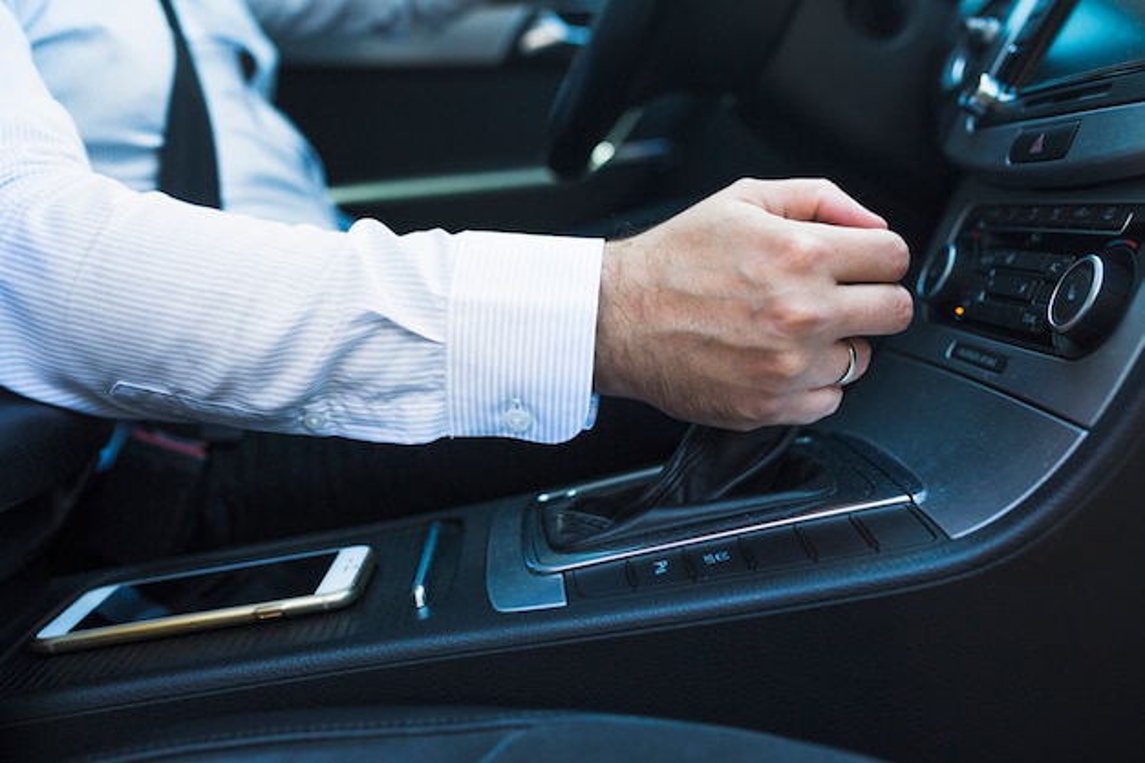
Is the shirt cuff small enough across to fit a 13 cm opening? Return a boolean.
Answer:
true
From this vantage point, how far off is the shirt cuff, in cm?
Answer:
60.5
